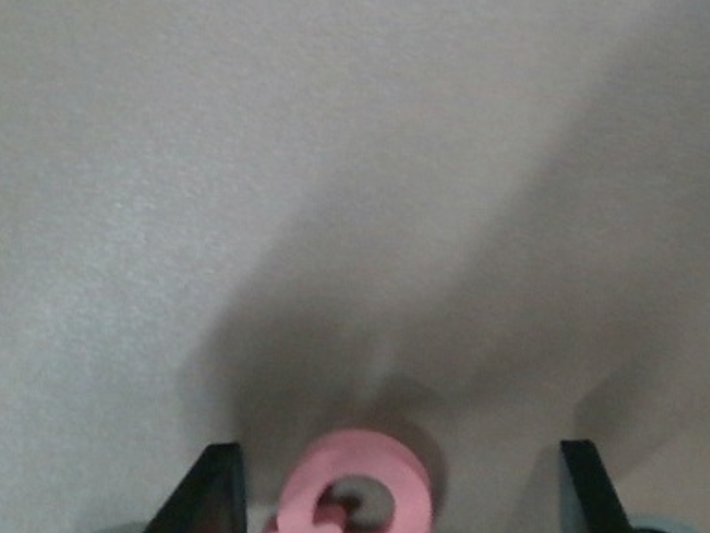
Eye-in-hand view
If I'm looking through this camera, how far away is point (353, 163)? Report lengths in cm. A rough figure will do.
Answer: 15
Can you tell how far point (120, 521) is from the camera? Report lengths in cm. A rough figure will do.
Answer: 17
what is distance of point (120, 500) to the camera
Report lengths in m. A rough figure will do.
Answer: 0.17
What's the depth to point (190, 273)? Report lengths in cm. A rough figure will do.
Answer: 16
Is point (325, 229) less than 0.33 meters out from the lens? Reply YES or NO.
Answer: YES
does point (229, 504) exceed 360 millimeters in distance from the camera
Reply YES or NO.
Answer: NO
